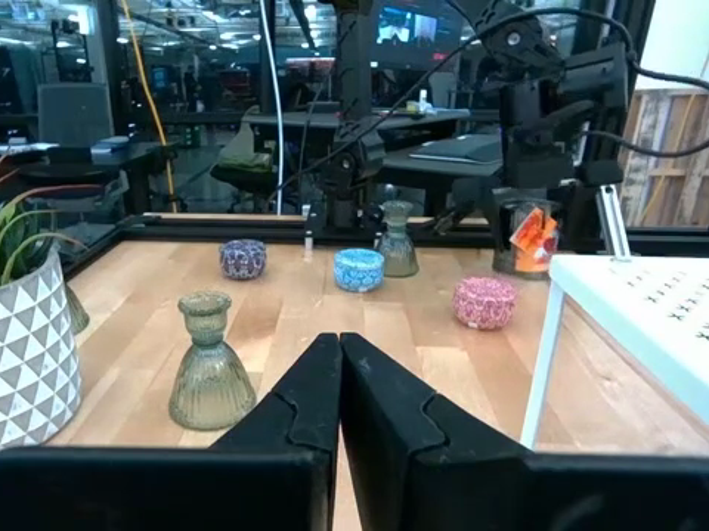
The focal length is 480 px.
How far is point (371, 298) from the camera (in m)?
0.582
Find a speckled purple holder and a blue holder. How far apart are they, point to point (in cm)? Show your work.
Speckled purple holder: at (242, 251), depth ≈ 63.0 cm
Blue holder: at (356, 267), depth ≈ 58.7 cm
Offset across the image ≈ 14.5 cm
Depth offset = 63.0 - 58.7 = 4.3 cm
Total distance = sqrt(offset across the image^2 + depth offset^2) = sqrt(14.5^2 + 4.3^2) = 15.1 cm
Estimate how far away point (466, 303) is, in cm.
50.5
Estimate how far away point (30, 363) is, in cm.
32.4
